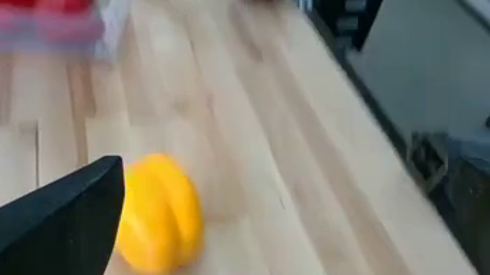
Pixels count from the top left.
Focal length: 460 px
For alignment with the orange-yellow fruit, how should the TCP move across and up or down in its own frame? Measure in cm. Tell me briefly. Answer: Go 7.5 centimetres to the left and 14.6 centimetres down.
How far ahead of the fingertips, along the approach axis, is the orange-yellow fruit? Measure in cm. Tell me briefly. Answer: Estimated 17.5 centimetres.
